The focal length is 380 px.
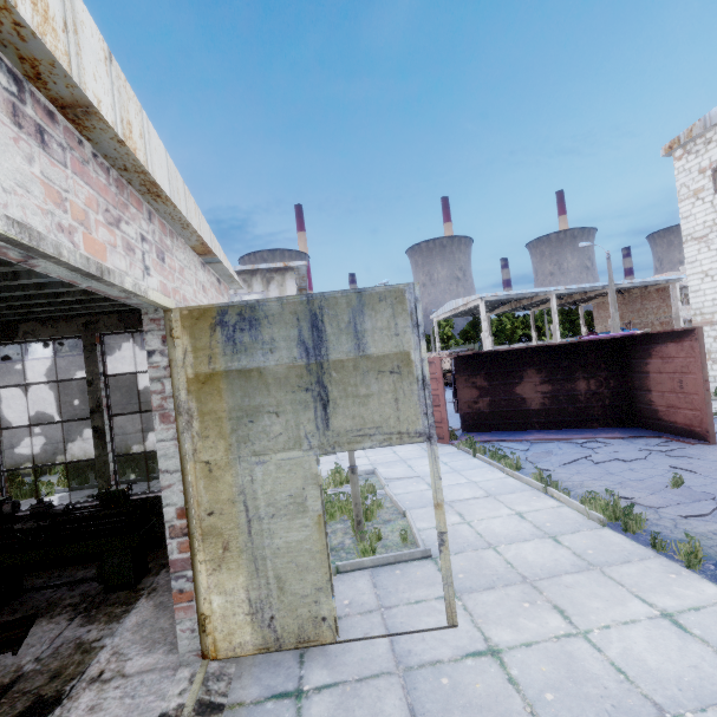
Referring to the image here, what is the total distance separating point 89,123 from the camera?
2640 millimetres

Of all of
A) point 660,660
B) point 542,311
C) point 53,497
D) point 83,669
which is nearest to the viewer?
point 660,660

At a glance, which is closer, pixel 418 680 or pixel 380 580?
pixel 418 680

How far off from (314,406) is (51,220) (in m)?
2.69

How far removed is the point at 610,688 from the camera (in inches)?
132

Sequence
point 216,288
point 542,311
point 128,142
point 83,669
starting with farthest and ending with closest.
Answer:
point 542,311 → point 216,288 → point 83,669 → point 128,142

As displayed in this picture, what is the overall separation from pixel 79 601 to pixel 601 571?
24.5ft

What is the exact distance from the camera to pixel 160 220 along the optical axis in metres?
4.16

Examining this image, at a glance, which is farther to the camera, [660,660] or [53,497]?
[53,497]

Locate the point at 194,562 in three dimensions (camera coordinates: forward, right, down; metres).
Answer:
(4.08, -1.80, 2.23)

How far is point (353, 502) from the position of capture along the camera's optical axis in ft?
22.0

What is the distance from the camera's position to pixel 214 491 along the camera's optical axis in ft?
13.4

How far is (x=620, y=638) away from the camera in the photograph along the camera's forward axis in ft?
12.8

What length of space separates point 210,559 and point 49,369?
662 inches

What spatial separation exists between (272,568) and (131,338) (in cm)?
1569

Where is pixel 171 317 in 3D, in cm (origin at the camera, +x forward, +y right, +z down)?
(414, -205, -45)

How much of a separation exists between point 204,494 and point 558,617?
4.23m

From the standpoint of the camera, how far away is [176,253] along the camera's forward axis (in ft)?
15.1

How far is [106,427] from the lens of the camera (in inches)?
279

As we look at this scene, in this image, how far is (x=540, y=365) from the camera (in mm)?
13359

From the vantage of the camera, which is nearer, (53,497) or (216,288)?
(216,288)

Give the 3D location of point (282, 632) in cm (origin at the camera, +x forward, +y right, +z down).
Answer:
(407, -83, 299)

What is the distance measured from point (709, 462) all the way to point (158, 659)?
11310 millimetres
